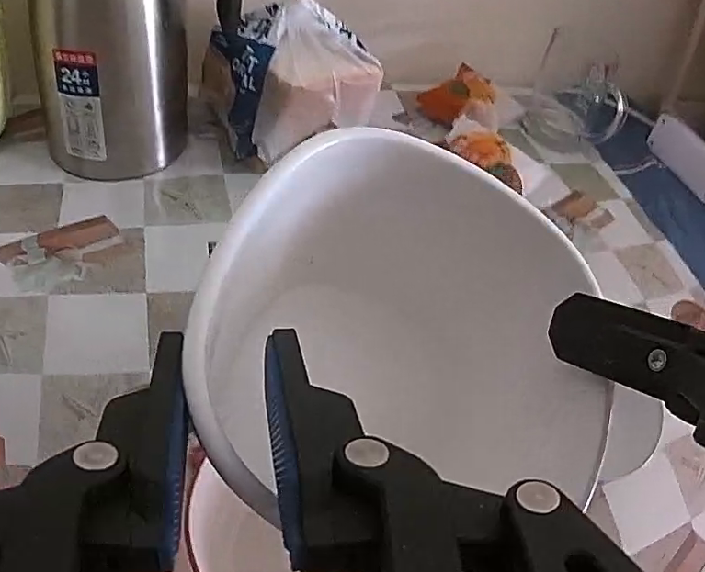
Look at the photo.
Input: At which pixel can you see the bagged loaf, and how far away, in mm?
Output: (298, 87), 390mm
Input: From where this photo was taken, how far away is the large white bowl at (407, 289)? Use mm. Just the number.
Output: 164
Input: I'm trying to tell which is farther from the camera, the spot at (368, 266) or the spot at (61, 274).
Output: spot at (61, 274)
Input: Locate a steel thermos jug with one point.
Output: (113, 30)
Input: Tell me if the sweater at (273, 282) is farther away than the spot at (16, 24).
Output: No sweater in view.
